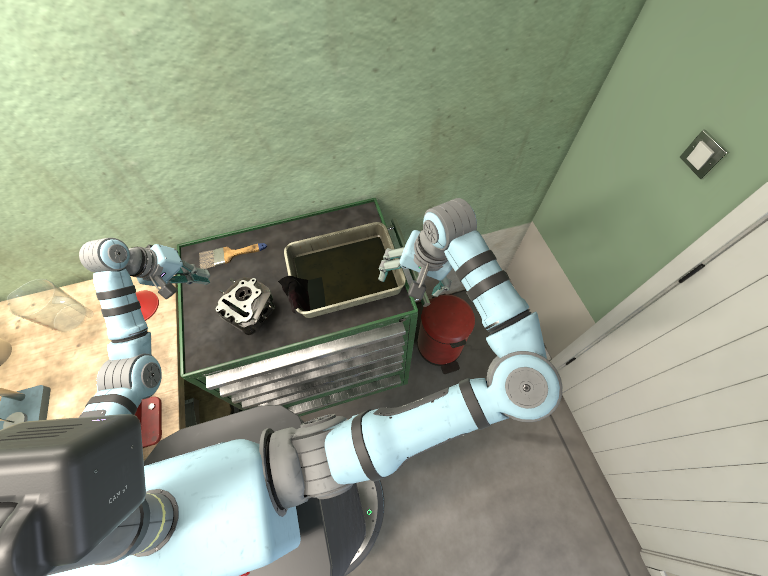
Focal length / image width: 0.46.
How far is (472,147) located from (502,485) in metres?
1.486

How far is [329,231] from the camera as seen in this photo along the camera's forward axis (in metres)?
1.246

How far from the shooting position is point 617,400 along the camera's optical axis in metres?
1.494

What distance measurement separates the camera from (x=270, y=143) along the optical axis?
1.005 metres

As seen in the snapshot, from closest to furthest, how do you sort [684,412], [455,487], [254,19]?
[254,19] → [684,412] → [455,487]

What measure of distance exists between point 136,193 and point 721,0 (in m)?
1.472

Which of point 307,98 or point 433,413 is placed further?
point 307,98

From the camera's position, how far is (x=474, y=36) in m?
0.915

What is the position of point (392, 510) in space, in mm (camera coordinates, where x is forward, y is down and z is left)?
(1682, 1006, -38)

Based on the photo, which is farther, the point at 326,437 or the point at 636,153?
the point at 636,153

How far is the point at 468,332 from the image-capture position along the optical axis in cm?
169.6

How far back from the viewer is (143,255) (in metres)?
0.752

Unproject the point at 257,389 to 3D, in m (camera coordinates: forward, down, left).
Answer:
(1.216, 0.332, 0.414)

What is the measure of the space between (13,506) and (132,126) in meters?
0.856

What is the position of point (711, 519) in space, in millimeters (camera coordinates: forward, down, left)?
(1196, 744, -1053)

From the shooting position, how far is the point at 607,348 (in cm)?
147.0

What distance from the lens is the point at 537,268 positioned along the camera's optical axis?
5.955 feet

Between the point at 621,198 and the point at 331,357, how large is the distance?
1.067 m

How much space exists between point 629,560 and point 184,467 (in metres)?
1.935

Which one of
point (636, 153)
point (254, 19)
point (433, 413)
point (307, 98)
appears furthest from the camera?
point (636, 153)

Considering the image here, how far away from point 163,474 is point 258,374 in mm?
582

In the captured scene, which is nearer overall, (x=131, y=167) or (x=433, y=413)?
(x=433, y=413)

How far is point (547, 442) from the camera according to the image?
5.924ft
